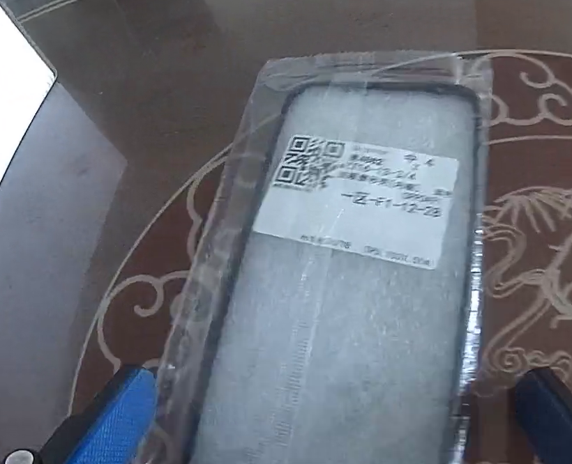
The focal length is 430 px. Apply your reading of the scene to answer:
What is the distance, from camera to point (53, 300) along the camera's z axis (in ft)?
0.524

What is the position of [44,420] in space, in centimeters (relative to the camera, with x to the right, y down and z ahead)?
(-9.5, 7.1, 13.6)

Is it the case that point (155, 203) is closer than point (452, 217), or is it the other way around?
point (452, 217)

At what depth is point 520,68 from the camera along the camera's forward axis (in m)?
0.153

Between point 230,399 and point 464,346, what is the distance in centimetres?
6.5

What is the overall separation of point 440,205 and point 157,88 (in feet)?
0.495

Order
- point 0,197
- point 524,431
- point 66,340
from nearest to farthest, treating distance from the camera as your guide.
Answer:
point 524,431 → point 66,340 → point 0,197

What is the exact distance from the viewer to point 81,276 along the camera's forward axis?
16.0 centimetres

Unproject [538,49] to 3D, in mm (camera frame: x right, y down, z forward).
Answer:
(110, -83, 155)

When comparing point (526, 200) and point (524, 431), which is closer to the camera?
point (524, 431)

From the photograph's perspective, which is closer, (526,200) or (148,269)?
(526,200)

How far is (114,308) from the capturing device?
149mm

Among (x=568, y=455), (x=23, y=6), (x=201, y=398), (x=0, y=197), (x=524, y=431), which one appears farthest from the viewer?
(x=23, y=6)

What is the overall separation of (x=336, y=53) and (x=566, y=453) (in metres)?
0.169

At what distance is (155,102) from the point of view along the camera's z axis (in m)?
0.196

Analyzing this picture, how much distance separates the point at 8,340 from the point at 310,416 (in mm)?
141

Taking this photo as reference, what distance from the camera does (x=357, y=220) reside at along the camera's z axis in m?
0.125

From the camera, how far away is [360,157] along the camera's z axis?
135mm

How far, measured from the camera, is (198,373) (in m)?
0.129

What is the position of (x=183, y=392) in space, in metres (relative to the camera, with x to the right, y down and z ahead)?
(-0.033, 0.050, 0.128)

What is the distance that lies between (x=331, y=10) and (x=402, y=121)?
9.7 cm

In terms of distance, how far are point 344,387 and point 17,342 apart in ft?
0.465

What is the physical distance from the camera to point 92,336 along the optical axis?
0.147 meters
